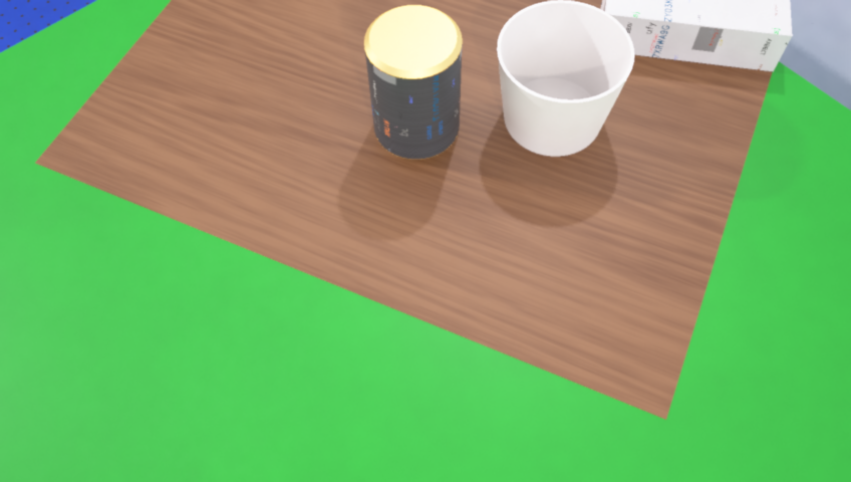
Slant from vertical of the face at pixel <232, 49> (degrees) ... 90°
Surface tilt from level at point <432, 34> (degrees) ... 0°
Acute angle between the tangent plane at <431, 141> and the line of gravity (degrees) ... 0°
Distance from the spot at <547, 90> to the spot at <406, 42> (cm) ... 16.5cm
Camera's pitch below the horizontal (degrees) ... 60°
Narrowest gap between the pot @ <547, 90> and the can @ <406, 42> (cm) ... 2.9cm
